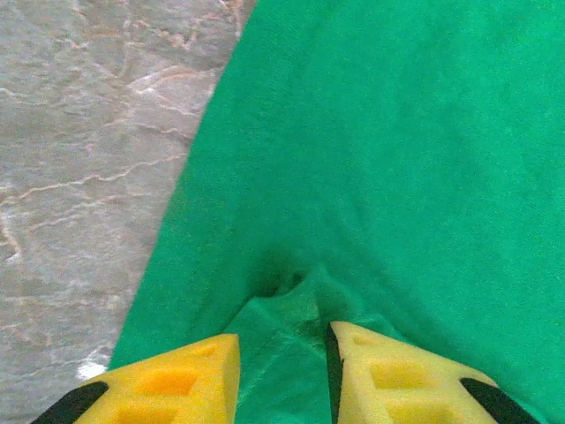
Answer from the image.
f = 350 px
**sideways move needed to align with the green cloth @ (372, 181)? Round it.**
From here, 0.03 m to the right.

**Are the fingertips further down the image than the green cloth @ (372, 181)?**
Yes.

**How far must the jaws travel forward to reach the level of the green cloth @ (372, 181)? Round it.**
Around 0.03 m to go.

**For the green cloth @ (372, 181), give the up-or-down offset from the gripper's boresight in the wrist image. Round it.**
Nudge it 0.03 m up.

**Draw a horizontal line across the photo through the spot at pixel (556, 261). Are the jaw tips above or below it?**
The jaw tips appear below the spot at pixel (556, 261) in the photo.

